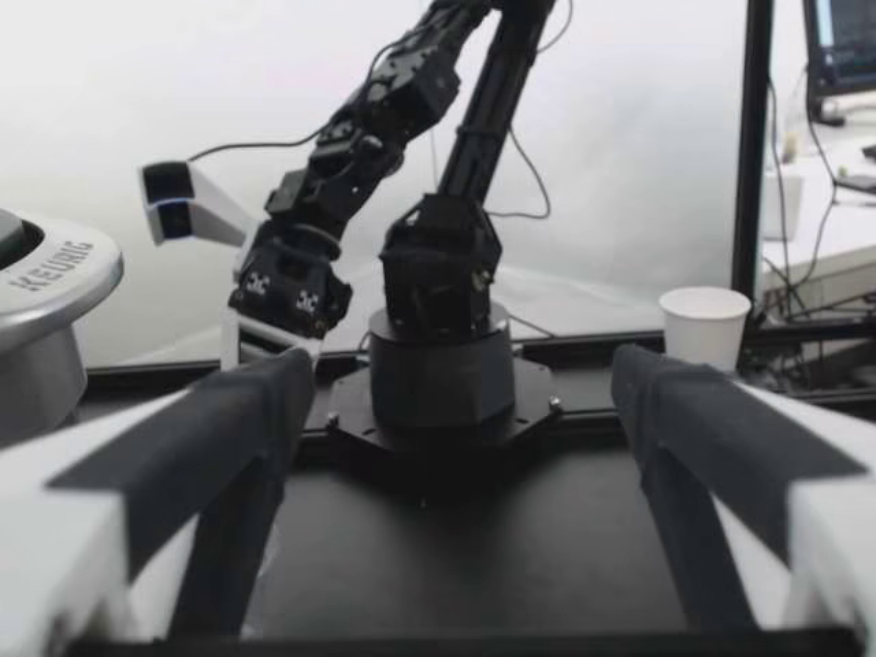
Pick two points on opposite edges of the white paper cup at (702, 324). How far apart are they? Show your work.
Real span: about 6.7 cm
Opposite edges: (663, 314), (741, 334)
Apparent span = sqrt((741 - 663)^2 + (334 - 314)^2) = 81 px
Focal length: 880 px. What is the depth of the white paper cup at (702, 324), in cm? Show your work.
Distance = focal length * real span / apparent span = 880 * 6.7 / 81 = 72.8 cm
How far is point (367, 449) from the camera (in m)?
0.670
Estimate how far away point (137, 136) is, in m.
0.902
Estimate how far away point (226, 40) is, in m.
0.881
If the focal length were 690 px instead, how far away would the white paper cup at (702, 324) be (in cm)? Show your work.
Distance = focal length * real span / apparent span = 690 * 6.7 / 81 = 57.1 cm
